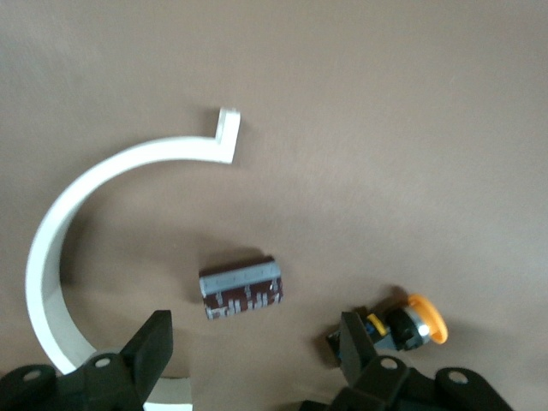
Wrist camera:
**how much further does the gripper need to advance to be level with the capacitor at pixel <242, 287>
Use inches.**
approximately 0.9 in

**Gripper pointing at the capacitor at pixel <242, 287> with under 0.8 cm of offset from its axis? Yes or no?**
no

